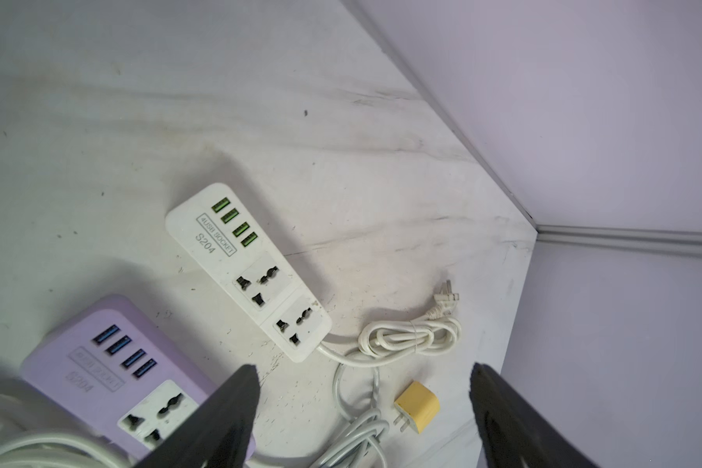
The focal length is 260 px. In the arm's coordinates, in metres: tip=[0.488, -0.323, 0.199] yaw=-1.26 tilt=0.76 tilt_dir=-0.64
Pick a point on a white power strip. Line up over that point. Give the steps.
White power strip: pixel (251, 271)
Spot straight below the gripper: (257, 288)
Offset right in the image ≈ -0.004 m
Offset up in the image ≈ 0.014 m
Image right, in the arm's axes = (cos(yaw), sin(yaw)) = (cos(-1.26), sin(-1.26)) = (0.306, -0.952)
Image up, in the arm's axes = (-sin(yaw), cos(yaw)) = (0.952, 0.306)
Move = offset right × image right + offset up × image up = -0.004 × (0.306, -0.952) + 0.014 × (0.952, 0.306) = (0.012, 0.008) m
Goal = tip + move = (0.488, -0.323) + (0.012, 0.008) = (0.500, -0.315) m
Length of the move = √(0.012² + 0.008²) = 0.014 m
Lined up already (within 0.02 m)? 0.014 < 0.02, so yes
